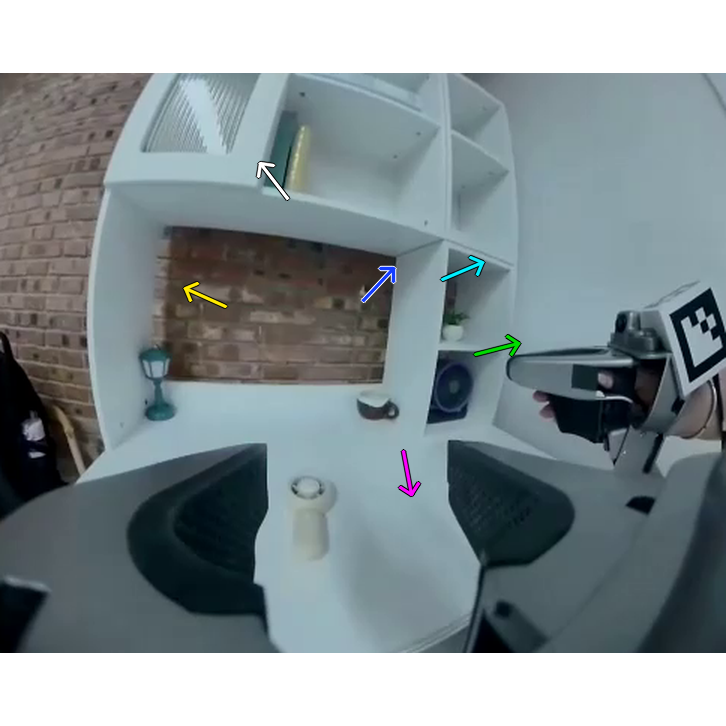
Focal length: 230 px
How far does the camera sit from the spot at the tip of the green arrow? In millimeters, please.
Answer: 800
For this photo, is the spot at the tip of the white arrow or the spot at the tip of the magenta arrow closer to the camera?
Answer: spot at the tip of the white arrow
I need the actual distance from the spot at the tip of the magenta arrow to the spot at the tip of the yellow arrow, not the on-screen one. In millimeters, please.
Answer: 799
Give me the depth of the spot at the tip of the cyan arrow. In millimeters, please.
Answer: 571
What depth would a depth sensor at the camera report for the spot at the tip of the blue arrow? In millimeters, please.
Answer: 797
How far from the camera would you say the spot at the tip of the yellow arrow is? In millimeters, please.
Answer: 559
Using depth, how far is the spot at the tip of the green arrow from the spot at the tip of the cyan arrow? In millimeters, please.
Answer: 416
